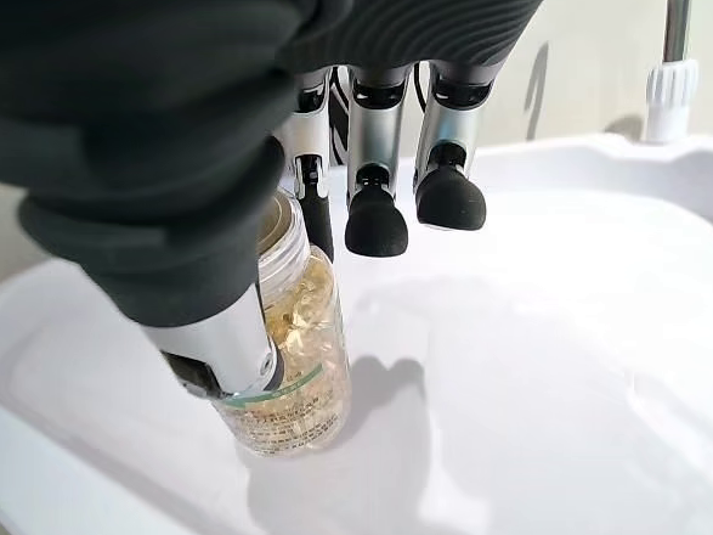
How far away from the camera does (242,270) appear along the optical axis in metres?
0.065

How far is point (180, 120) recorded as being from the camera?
1.74 inches

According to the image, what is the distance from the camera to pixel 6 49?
0.036 m

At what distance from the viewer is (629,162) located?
0.367 meters

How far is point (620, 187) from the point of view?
1.227 ft

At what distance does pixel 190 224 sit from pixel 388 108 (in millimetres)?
94

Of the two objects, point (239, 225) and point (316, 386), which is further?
point (316, 386)

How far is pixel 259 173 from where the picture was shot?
0.194ft

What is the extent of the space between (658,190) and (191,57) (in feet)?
1.376

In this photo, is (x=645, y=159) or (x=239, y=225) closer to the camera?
(x=239, y=225)

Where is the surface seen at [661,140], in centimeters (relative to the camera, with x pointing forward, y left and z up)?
(36.5, -28.8, 12.0)

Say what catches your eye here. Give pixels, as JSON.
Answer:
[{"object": "bottle", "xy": [288, 347]}]

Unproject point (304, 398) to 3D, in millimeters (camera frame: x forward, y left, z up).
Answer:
(123, 18, -44)

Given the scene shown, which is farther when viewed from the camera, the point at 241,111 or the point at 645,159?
the point at 645,159

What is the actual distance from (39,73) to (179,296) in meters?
0.032

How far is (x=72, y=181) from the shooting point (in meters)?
0.043

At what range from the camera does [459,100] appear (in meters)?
0.117

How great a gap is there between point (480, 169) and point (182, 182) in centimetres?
46.2
